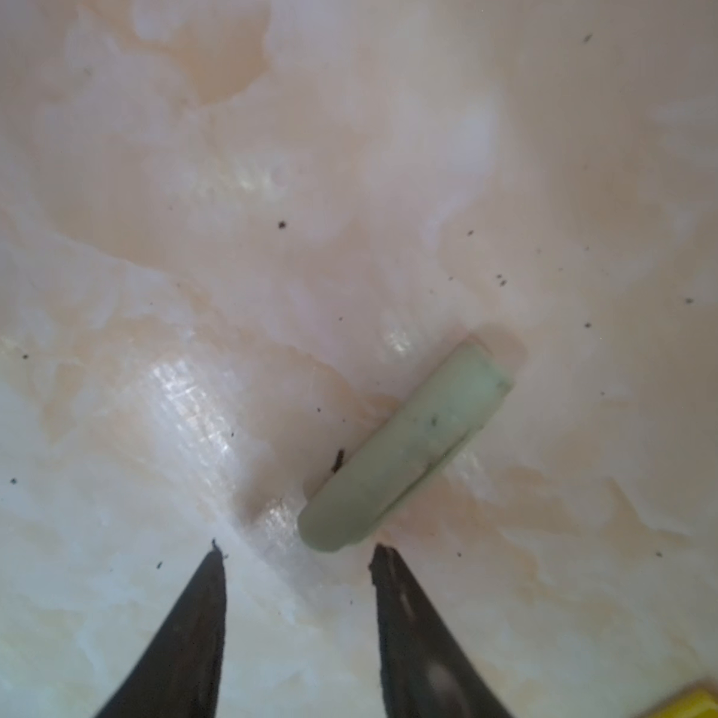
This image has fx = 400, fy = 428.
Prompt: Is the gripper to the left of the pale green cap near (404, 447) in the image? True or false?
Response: True.

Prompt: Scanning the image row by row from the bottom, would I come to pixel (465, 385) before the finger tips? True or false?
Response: False.

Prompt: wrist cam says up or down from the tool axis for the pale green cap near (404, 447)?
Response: Up.

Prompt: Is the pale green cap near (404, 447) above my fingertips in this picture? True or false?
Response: True.

